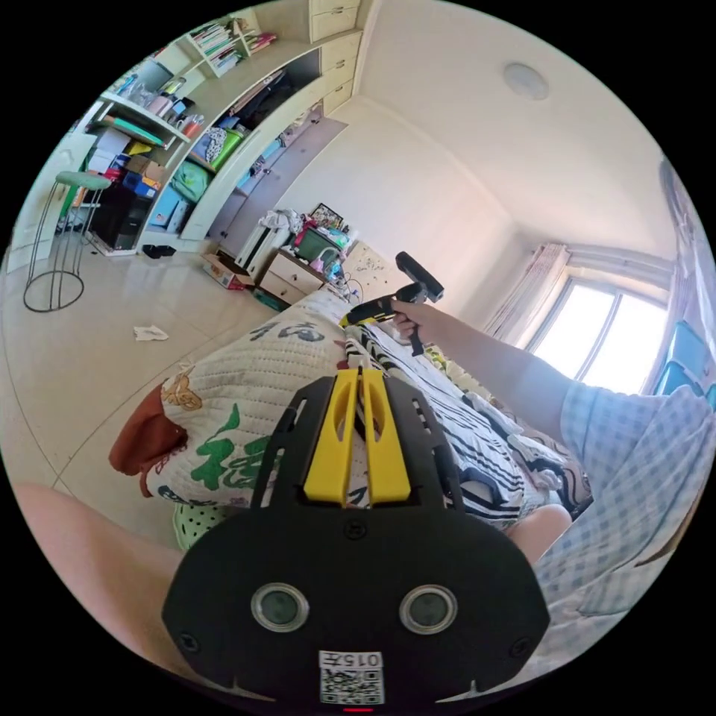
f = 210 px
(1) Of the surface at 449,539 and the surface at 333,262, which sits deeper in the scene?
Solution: The surface at 333,262.
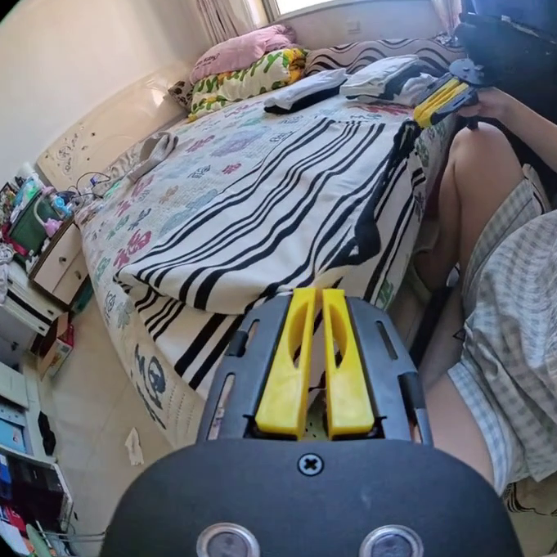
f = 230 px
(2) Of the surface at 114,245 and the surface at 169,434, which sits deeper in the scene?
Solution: The surface at 114,245.
